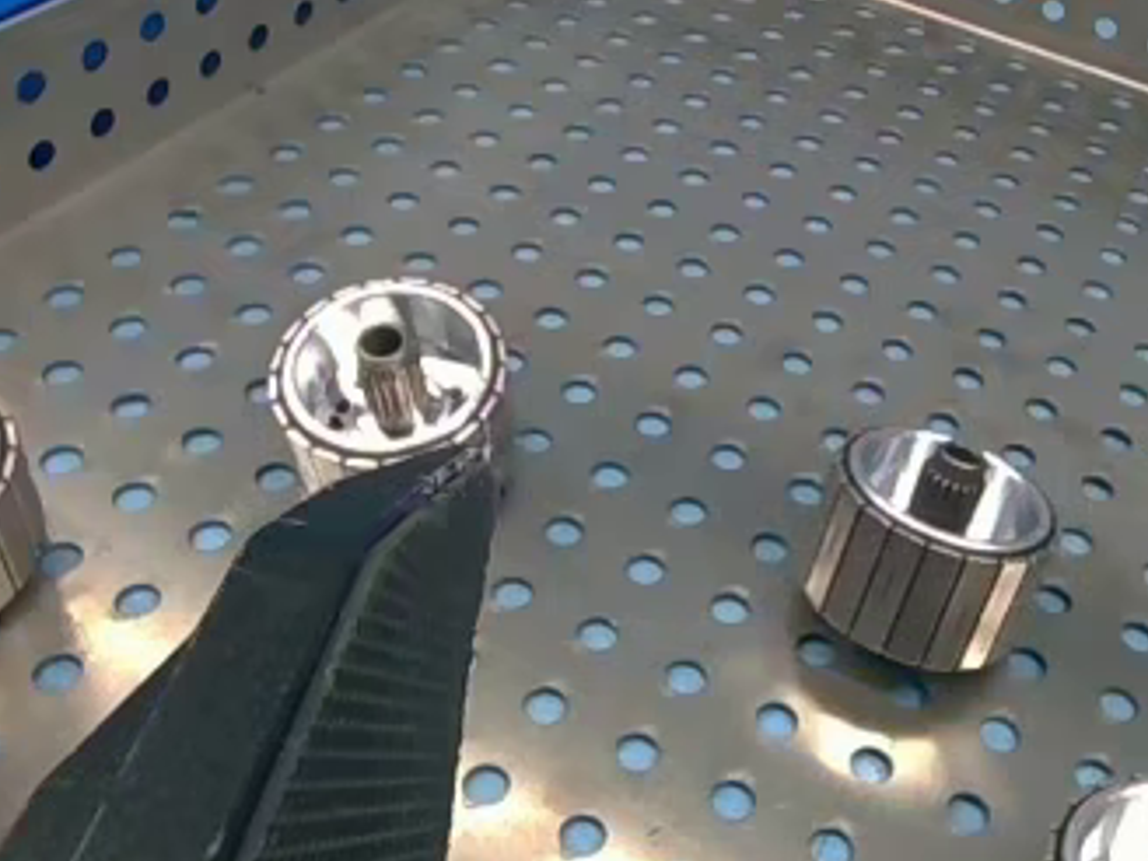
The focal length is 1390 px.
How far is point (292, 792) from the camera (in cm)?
6.4
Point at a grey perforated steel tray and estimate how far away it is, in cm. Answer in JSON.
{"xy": [799, 131], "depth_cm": 35.9}
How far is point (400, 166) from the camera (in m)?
0.32
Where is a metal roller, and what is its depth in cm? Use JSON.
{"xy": [932, 540], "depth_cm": 20.9}
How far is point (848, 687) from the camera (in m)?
0.22
